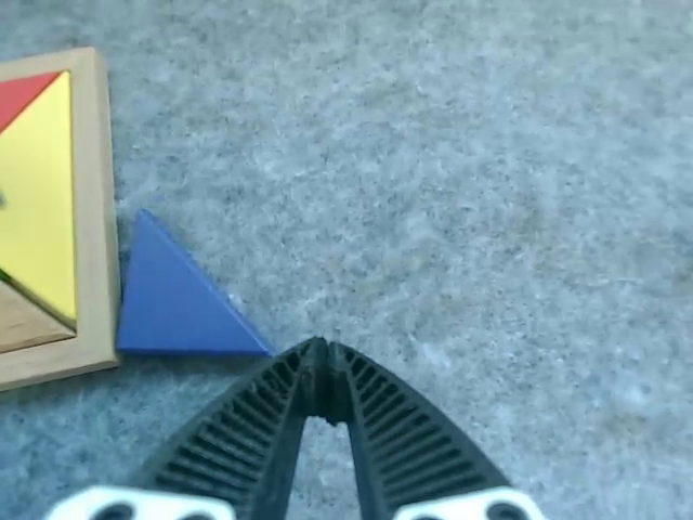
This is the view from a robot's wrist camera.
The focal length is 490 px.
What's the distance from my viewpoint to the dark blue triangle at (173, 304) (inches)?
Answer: 6.0 inches
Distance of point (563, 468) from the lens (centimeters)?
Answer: 14.4 centimeters
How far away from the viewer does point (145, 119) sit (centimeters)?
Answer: 18.3 centimeters
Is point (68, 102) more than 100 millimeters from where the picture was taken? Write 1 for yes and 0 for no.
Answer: 1
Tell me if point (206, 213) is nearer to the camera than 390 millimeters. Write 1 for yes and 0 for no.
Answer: 1
